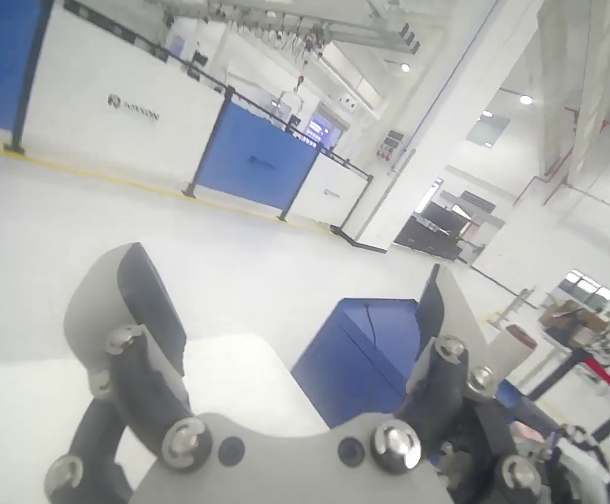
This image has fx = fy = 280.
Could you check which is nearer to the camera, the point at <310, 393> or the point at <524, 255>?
point at <310, 393>

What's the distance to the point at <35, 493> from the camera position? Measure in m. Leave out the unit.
0.24

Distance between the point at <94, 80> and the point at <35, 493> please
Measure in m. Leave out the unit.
2.77

